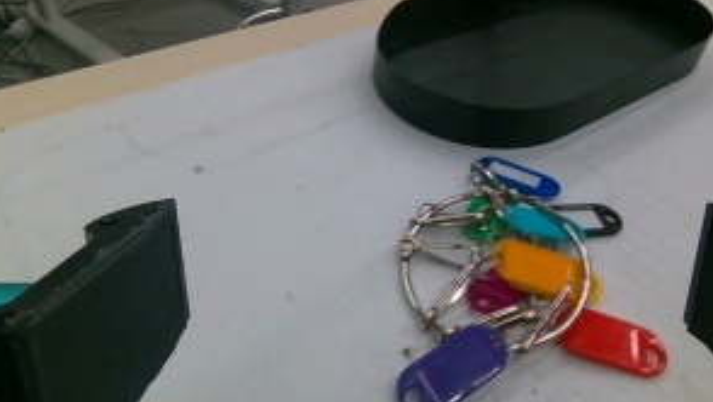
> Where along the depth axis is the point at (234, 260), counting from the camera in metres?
0.251 meters
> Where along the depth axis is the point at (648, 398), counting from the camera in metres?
0.205 meters
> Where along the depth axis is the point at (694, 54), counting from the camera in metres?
0.366 meters
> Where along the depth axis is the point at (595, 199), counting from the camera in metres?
0.286 meters
